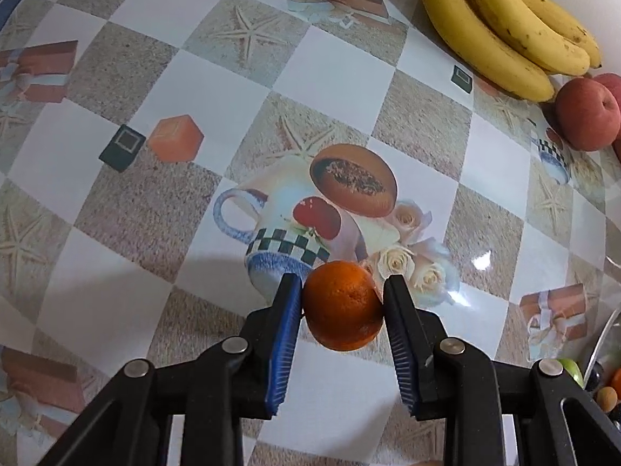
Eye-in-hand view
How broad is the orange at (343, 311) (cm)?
Maybe 2.6cm.

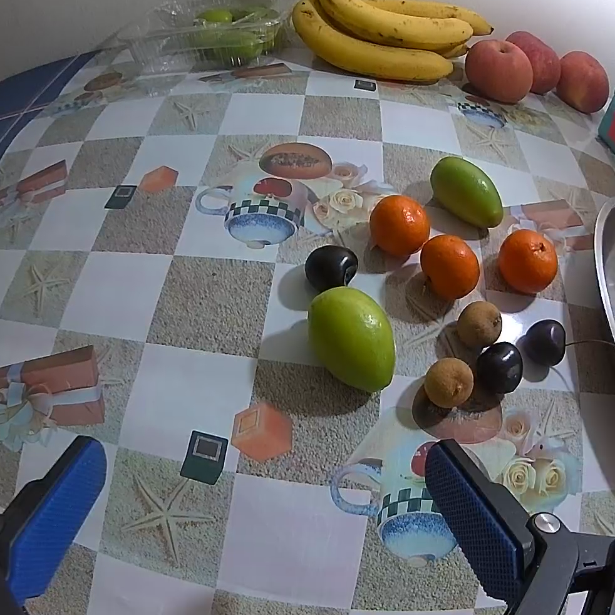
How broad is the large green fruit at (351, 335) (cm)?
Maybe 3.8cm.

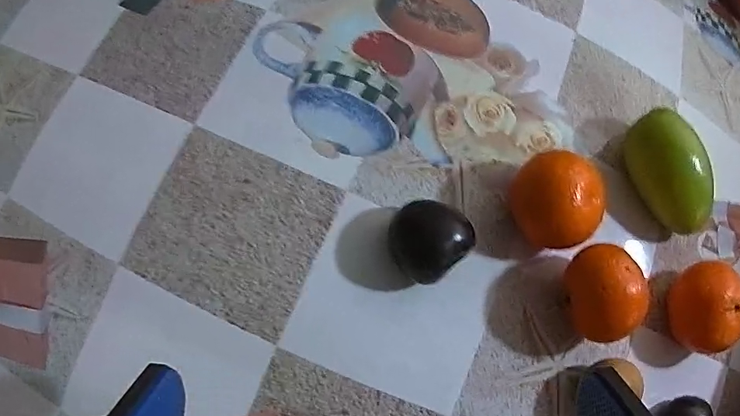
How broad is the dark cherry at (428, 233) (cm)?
Maybe 2.7cm.

